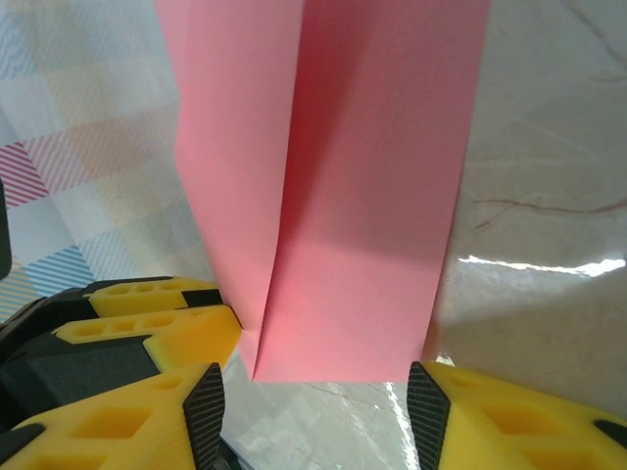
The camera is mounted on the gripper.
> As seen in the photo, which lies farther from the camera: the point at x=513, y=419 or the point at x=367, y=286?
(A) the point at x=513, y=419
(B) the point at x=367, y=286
(B)
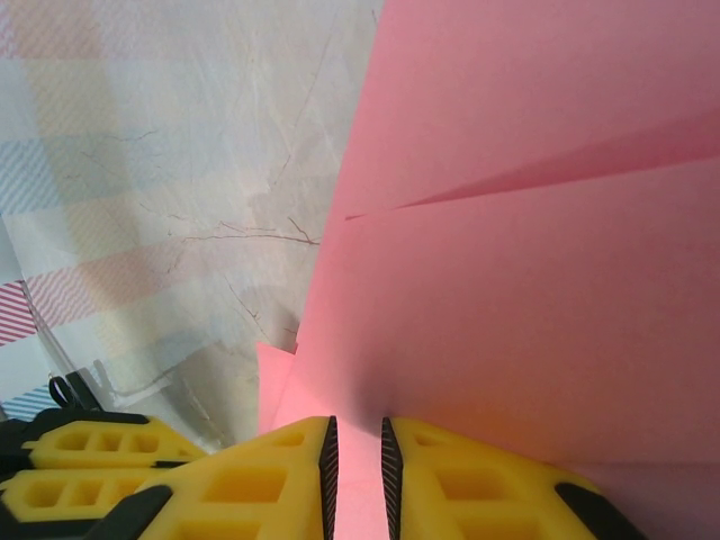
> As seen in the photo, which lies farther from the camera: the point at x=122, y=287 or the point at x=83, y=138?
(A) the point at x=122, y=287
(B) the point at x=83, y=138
(A)
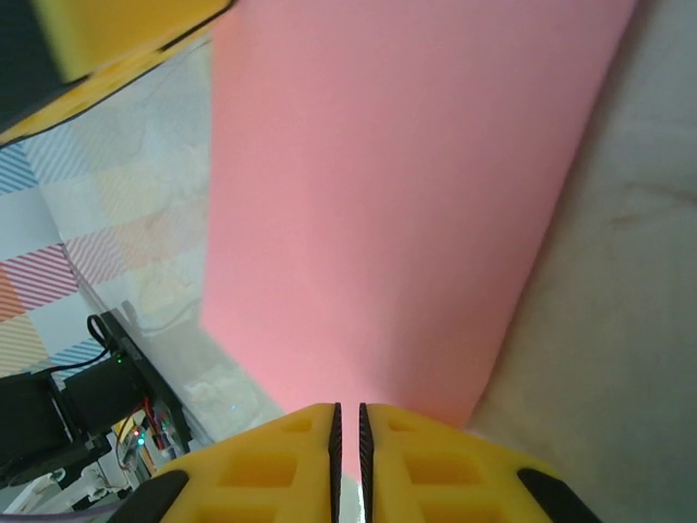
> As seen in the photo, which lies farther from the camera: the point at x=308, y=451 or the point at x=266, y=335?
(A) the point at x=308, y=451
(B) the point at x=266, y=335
(B)
